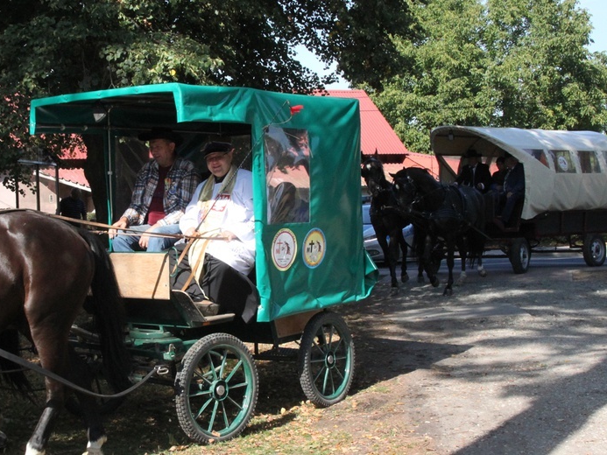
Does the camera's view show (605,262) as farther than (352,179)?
Yes

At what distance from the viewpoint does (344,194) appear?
7.23 metres

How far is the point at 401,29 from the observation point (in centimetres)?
1243

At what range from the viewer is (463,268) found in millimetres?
15118

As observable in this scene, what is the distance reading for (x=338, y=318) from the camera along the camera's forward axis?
7.20 meters

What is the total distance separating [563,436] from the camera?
5779 mm

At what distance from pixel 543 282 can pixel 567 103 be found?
22.5 metres

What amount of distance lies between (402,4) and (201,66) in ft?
16.5

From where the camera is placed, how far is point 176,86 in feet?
18.2

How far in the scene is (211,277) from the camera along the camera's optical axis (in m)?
6.00

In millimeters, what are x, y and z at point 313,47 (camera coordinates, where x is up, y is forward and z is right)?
(2987, 13063, 160)

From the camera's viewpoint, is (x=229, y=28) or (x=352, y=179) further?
(x=229, y=28)

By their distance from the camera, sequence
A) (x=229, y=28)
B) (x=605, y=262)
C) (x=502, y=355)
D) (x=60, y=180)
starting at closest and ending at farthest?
(x=502, y=355) < (x=229, y=28) < (x=605, y=262) < (x=60, y=180)

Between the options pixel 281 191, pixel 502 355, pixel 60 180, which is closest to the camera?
pixel 281 191

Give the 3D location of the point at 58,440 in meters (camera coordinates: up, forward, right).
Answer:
(-1.64, 6.04, -1.88)

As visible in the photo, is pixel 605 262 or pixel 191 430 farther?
pixel 605 262

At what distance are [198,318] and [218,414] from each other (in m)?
1.44

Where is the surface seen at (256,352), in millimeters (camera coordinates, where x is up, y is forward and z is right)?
(-1162, 7327, -440)

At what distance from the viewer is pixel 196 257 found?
605cm

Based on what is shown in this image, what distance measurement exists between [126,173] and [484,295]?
7256mm

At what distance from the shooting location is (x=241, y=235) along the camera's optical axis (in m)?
6.21

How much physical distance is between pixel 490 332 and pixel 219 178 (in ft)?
15.9

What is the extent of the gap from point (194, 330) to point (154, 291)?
85cm
